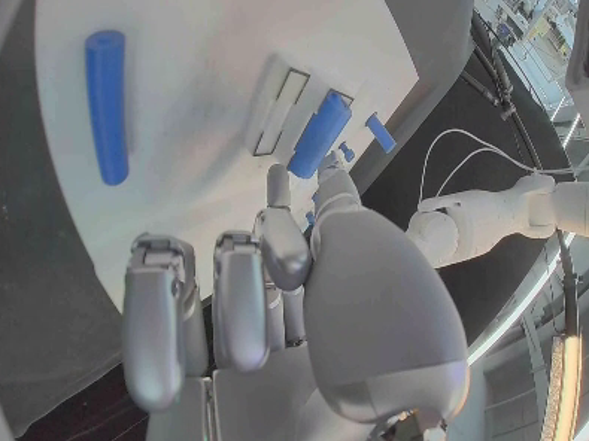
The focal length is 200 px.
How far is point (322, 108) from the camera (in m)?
0.133
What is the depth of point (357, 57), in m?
0.142
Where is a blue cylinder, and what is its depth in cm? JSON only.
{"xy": [322, 133], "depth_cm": 14.2}
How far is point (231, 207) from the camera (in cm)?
17.9
